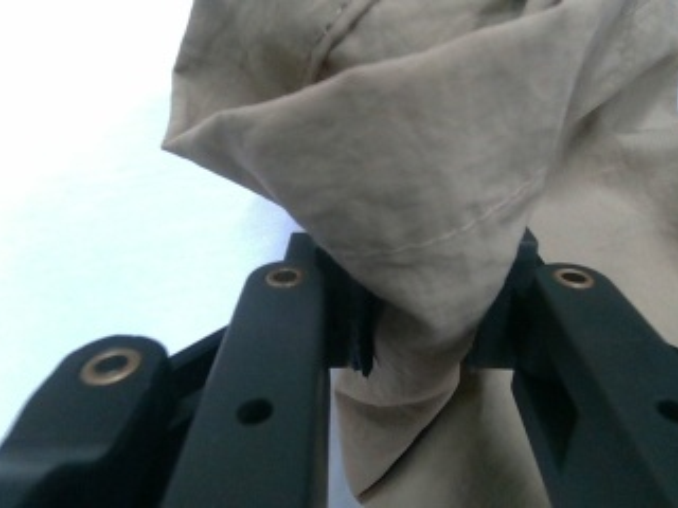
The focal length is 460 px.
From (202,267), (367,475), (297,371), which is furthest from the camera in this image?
(202,267)

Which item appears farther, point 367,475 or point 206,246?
point 206,246

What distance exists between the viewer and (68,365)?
6.5 cm

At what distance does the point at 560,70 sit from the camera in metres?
0.069

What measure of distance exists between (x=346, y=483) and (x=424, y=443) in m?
0.023

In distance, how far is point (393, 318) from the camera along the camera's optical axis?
86 mm

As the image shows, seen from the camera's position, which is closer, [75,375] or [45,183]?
[75,375]

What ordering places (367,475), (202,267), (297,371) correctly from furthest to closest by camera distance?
(202,267) → (367,475) → (297,371)

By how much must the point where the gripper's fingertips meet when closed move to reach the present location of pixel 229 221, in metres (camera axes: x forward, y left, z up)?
(0.051, 0.049, 0.006)

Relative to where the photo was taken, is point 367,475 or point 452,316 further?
point 367,475

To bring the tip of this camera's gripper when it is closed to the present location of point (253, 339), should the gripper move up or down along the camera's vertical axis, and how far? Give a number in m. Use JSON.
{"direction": "down", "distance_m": 0.017}

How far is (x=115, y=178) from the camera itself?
0.159 m

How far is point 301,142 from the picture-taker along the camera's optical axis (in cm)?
7.2

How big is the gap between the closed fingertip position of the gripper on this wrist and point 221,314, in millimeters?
65

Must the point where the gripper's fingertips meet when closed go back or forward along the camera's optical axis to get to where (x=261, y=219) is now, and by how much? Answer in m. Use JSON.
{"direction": "forward", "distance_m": 0.053}

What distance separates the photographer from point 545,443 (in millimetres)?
73

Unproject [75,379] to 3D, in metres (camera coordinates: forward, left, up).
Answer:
(0.062, 0.034, -0.016)

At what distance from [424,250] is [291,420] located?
0.114 feet

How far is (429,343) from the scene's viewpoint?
0.271ft

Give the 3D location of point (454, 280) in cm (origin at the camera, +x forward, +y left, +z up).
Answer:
(7.7, -2.0, -0.5)

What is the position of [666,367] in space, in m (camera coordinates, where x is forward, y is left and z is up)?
(0.058, -0.044, -0.015)

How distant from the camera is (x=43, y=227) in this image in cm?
14.9

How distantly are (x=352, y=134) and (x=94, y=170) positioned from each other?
0.403 ft

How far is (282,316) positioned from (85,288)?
0.096m

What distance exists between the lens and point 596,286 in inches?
2.99

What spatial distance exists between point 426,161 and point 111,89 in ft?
0.488

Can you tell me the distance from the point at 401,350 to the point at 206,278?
8.1cm
